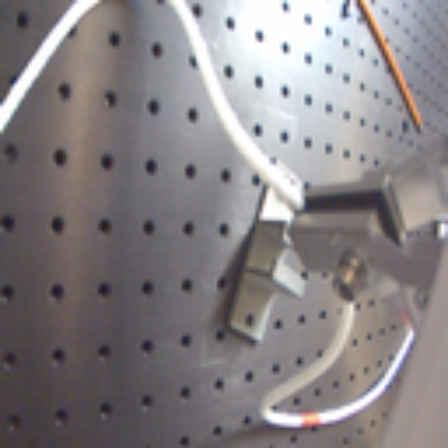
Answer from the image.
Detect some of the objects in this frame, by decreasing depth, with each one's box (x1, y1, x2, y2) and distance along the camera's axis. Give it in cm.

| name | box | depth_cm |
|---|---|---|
| white cable | [262, 329, 416, 427] | 35.3 |
| metal bracket | [231, 189, 304, 343] | 21.6 |
| white cable | [0, 0, 102, 133] | 15.4 |

